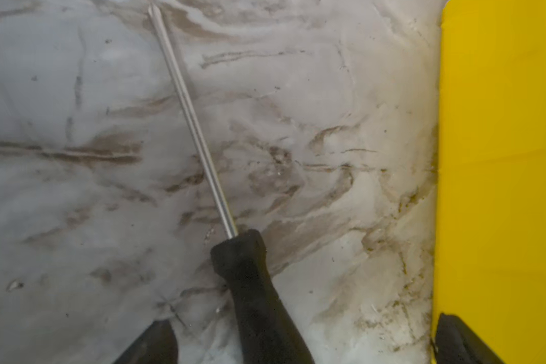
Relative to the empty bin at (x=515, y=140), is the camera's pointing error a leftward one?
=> Yes
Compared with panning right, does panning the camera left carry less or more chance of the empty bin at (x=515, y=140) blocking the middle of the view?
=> Less
